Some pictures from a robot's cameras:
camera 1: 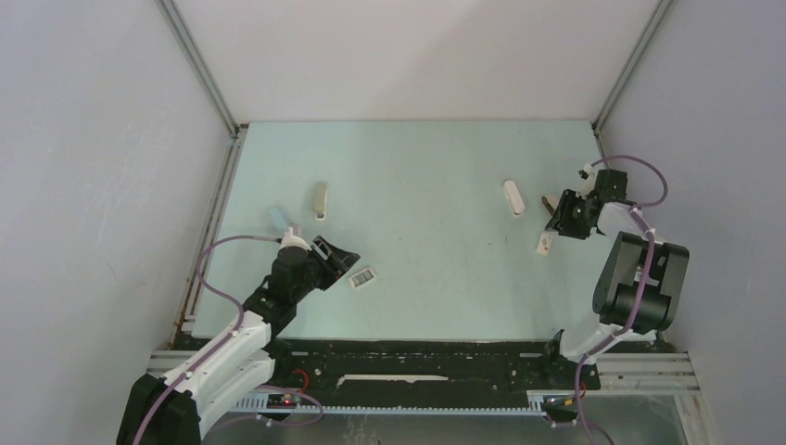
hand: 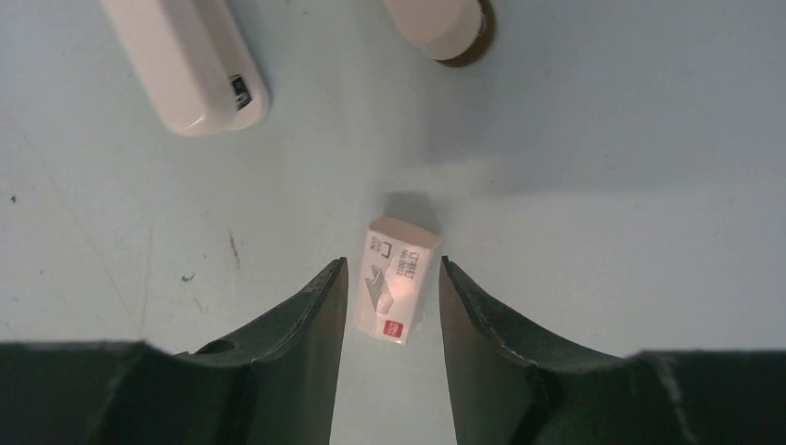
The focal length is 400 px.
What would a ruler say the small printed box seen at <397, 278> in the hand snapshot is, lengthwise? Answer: ~5.6 cm
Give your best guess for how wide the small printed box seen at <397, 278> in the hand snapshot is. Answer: ~2.8 cm
